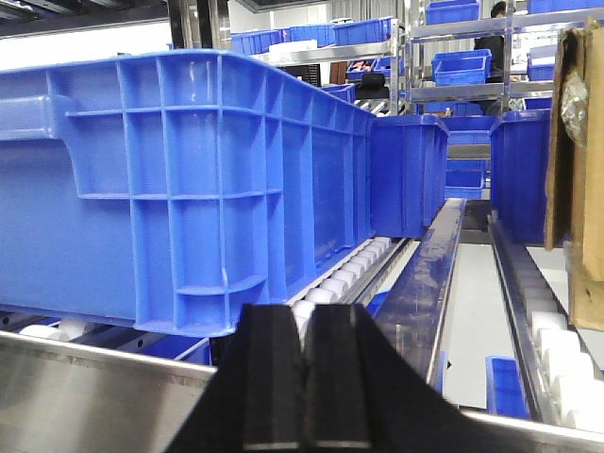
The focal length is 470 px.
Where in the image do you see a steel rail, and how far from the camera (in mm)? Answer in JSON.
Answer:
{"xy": [85, 397], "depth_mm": 226}

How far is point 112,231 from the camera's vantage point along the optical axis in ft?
0.979

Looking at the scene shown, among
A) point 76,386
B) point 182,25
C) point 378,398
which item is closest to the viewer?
point 378,398

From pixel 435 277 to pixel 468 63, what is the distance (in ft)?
8.337

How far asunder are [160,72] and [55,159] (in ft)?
0.333

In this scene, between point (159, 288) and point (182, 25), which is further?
point (182, 25)

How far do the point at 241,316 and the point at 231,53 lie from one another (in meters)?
0.192

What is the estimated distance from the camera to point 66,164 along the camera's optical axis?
30.3cm

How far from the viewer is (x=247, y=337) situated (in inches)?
3.74

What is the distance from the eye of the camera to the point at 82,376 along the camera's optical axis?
0.746ft

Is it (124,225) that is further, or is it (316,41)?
(316,41)

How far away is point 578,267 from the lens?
0.313 meters

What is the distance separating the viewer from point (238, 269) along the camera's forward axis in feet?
0.951

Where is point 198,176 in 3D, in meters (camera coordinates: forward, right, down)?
(0.273, -0.058, -0.017)

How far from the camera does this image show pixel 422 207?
0.661 m

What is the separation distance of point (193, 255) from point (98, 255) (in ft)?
0.234

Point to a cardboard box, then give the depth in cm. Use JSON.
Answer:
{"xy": [575, 171], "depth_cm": 31.9}

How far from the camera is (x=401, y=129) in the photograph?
0.635m

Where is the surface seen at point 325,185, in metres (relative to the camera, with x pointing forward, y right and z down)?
(0.450, 0.025, -0.019)
